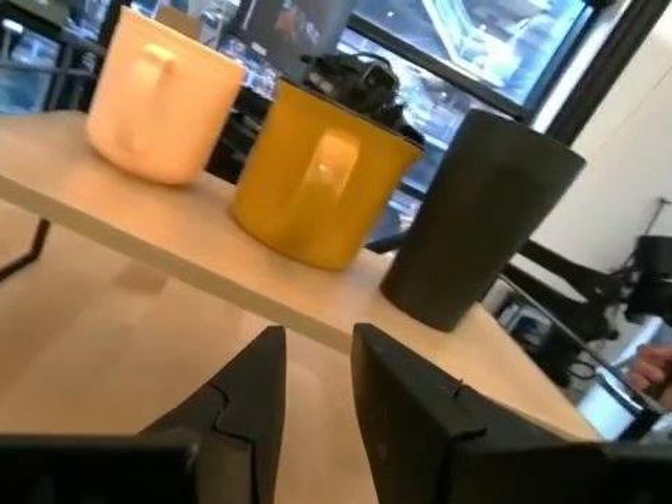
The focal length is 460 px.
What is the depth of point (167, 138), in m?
0.284
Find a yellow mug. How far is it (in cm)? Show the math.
Location: (328, 163)
Edges: (284, 252), (355, 111)
Size in the image = √((355 − 284)² + (252 − 111)²) = 158 px
True size ≈ 9.4 cm
Distance from the camera = focal length × true size / size in the image = 460 × 9.4 / 158 = 27.4 cm
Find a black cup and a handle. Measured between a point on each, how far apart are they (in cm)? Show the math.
Black cup: pixel (508, 172), depth ≈ 26.0 cm
Handle: pixel (152, 65), depth ≈ 25.8 cm
Gap across the image ≈ 21.2 cm
Depth gap = 26.0 − 25.8 = 0.2 cm
Total distance = √(gap across the image² + depth gap²) = √(21.2² + 0.2²) = 21.2 cm
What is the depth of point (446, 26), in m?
2.779
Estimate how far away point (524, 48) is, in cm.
278.0
